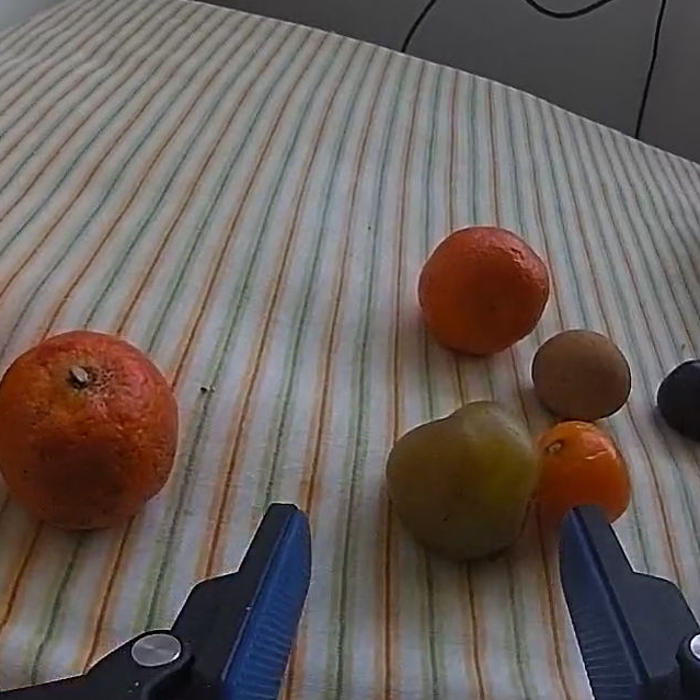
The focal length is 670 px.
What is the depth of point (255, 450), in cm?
14.7
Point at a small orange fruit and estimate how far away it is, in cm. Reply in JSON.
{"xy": [482, 284], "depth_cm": 18.3}
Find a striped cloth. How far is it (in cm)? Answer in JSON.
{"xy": [227, 190], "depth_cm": 21.6}
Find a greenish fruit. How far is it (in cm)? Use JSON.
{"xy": [463, 471], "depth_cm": 13.2}
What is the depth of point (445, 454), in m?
0.134
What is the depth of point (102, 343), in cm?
11.9
